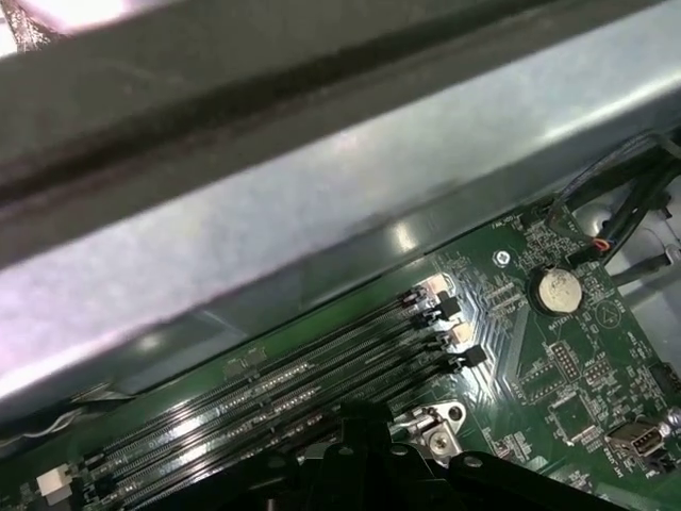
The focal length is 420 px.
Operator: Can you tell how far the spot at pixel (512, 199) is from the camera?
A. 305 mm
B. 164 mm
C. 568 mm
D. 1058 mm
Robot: B
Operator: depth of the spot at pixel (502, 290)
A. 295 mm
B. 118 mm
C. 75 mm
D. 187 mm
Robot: D
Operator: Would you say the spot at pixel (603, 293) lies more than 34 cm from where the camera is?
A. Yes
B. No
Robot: B
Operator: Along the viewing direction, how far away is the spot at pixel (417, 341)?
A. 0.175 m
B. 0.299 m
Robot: A
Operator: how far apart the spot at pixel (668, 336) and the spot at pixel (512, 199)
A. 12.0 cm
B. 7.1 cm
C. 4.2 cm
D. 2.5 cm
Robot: A
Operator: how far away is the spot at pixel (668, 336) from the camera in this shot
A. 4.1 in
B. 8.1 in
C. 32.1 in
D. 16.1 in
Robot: B
